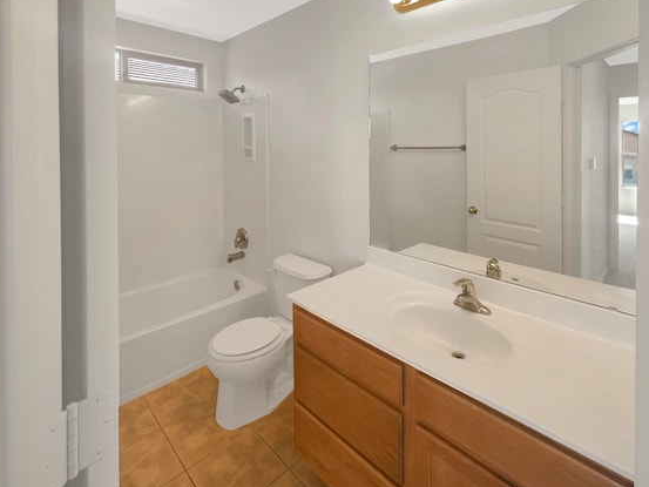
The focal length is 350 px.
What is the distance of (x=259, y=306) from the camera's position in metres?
2.76

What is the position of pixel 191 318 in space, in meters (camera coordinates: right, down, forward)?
(-0.90, 0.51, 2.45)

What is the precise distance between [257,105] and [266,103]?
15 centimetres

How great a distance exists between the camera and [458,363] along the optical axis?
1.04 m

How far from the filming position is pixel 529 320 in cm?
129

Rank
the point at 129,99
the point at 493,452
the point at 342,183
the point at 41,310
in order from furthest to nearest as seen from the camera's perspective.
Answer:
1. the point at 129,99
2. the point at 342,183
3. the point at 493,452
4. the point at 41,310

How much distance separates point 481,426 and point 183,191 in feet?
9.04

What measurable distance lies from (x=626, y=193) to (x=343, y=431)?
4.23ft

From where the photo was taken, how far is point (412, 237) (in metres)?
1.72

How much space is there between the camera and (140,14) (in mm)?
2424

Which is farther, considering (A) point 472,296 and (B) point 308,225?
(B) point 308,225

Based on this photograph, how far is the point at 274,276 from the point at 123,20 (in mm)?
2069

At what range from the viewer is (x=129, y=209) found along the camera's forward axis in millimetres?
2708

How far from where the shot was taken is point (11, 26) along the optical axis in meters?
0.36

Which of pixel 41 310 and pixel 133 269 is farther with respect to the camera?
pixel 133 269

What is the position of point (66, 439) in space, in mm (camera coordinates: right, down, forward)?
(-323, 246, 461)

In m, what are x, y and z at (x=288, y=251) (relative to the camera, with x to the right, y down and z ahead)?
(-0.25, 0.06, 2.50)

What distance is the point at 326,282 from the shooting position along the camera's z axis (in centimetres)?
169

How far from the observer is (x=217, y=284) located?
3.14 m

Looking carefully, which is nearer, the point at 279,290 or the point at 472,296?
the point at 472,296

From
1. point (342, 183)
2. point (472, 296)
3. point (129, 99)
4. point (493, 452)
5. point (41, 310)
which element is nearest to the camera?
point (41, 310)

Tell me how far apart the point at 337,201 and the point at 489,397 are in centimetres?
139

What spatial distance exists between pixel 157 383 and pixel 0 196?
2334 millimetres
